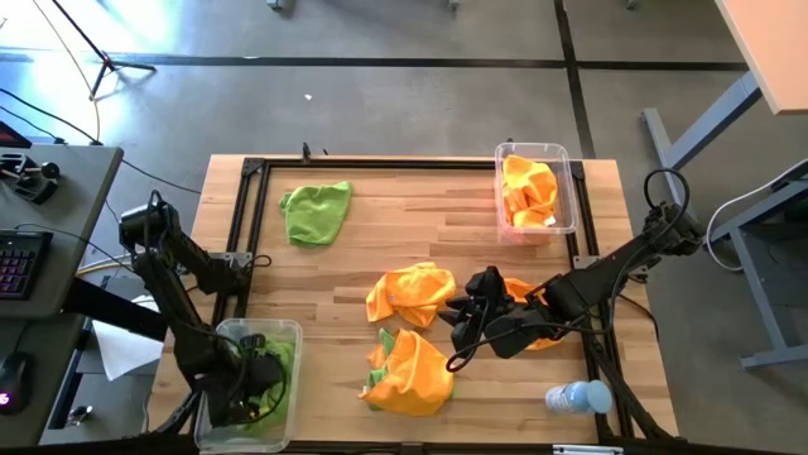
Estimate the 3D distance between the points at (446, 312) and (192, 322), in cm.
44.1
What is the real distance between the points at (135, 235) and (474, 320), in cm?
59.5
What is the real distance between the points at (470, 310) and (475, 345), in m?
0.099
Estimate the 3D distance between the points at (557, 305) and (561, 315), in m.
0.017
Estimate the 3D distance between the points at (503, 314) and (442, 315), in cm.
13.1
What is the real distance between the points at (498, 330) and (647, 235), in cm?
28.0
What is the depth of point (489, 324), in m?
0.690
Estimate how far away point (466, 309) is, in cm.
77.2
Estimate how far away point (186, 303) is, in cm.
67.4
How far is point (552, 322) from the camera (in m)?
0.607
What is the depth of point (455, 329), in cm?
67.0
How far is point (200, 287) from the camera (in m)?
0.878
